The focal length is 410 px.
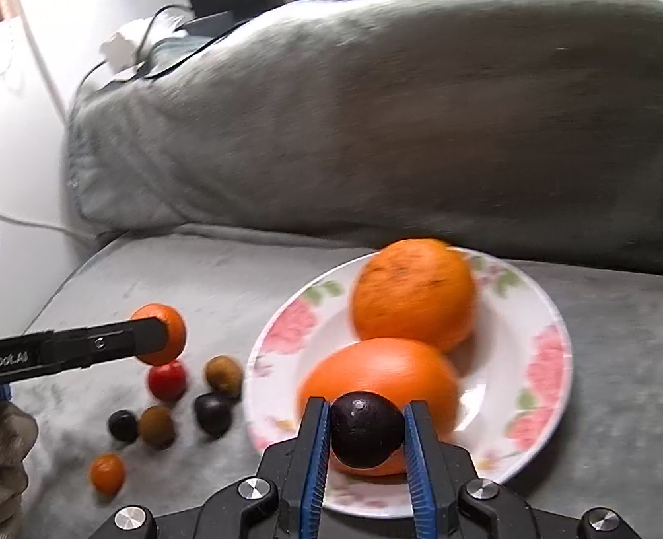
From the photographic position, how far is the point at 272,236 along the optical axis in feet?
1.32

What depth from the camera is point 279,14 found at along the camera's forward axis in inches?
10.68

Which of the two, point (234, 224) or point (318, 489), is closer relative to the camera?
point (318, 489)

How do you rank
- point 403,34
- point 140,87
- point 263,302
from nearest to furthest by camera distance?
point 403,34 → point 263,302 → point 140,87

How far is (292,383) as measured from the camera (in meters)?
0.23

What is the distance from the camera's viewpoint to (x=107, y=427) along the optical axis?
248 mm

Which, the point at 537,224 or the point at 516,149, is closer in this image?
the point at 516,149

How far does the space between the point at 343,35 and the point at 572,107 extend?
0.499 ft

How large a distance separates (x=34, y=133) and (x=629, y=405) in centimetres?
68.7

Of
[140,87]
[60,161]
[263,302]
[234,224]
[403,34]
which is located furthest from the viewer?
[60,161]

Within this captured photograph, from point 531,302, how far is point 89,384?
36.0 centimetres

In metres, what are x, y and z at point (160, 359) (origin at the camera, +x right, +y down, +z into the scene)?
(-0.096, 0.048, 0.208)

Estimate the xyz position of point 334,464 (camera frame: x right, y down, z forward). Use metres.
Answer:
(0.000, 0.091, 0.175)

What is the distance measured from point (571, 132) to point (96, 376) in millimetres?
420

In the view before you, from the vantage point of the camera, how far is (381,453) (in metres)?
0.11

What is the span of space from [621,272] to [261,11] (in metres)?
1.02

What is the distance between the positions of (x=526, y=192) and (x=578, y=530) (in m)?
0.24

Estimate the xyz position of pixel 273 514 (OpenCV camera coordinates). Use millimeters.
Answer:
(-13, 48, 70)

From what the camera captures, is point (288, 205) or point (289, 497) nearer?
point (289, 497)

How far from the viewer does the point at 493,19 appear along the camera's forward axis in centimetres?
19.1

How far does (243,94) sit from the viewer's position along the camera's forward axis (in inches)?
11.71

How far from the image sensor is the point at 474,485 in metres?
0.07

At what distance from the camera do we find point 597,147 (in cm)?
20.7
